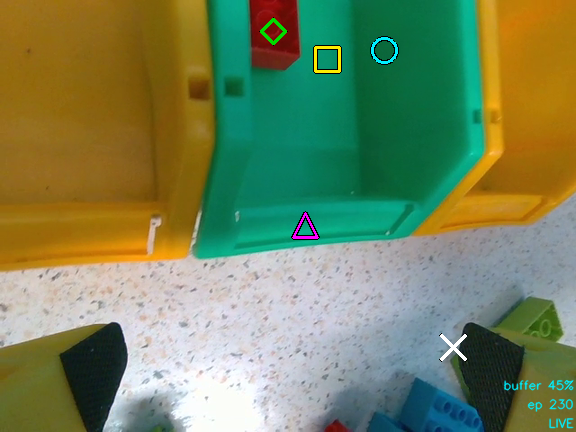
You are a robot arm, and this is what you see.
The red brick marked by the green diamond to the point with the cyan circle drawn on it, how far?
6.5 cm
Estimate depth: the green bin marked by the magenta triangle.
16.0 cm
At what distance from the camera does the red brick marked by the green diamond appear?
17.2 cm
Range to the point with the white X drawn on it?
25.9 cm
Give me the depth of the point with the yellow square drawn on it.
21.0 cm
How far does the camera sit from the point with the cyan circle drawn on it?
19.6 cm
